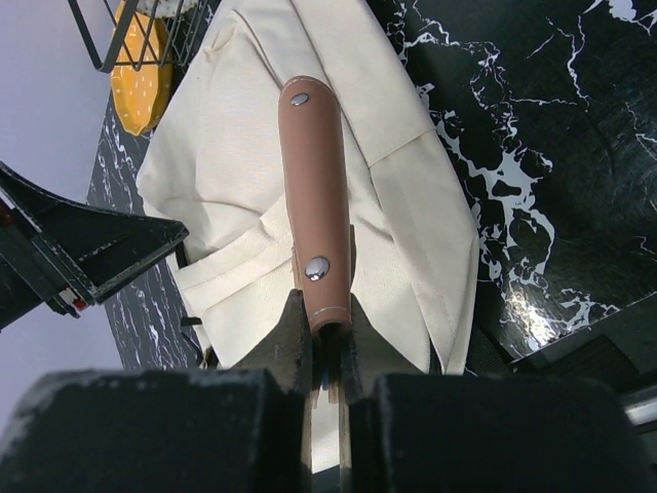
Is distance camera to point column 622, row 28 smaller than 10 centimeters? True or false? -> false
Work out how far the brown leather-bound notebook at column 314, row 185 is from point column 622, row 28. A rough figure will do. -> approx. 18 centimeters
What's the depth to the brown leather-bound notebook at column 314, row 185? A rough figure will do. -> approx. 13 centimeters
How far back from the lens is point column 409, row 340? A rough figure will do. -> approx. 25 centimeters
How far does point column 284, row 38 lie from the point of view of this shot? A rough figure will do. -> approx. 29 centimeters
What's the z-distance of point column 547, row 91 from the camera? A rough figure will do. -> approx. 22 centimeters
